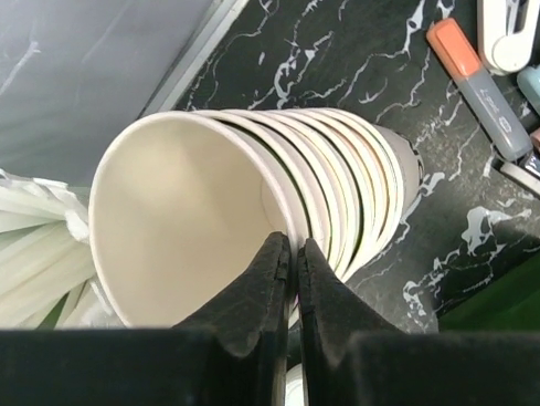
Prompt: From the camera's point of view, how much farther is the spot at pixel 415,230 than the spot at pixel 76,75, in inches? Leave out the unit.
Response: 2.2

Prompt: For the spot at pixel 9,294 and the spot at pixel 373,325, which is farther from the camera?
Response: spot at pixel 9,294

Prompt: What's the camera depth reading for the spot at pixel 43,215, in inches? Leave out the unit.
Response: 10.4

Prompt: distance camera the spot at pixel 309,93
(in inches) Leave out the unit.
Response: 15.0

Prompt: How far away does the spot at pixel 190,276 sit from the point where this was shot, in inches? Leave out the unit.
Response: 7.8

Prompt: How far is the spot at pixel 9,294 away from the spot at pixel 76,75, in inches? Leave out the unit.
Response: 5.9

